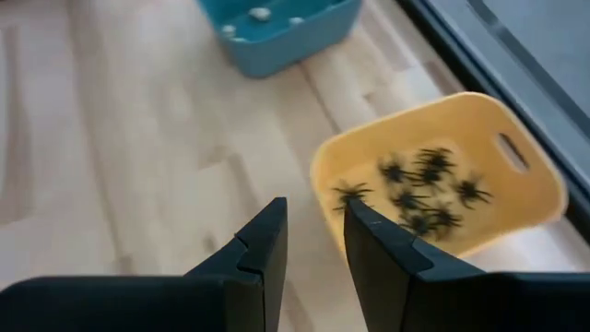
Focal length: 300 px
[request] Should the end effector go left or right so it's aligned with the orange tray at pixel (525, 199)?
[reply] right
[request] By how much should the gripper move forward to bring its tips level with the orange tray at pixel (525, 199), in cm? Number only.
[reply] 9.4
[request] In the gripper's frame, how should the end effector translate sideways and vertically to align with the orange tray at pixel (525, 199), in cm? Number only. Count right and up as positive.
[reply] (15.6, -4.3)
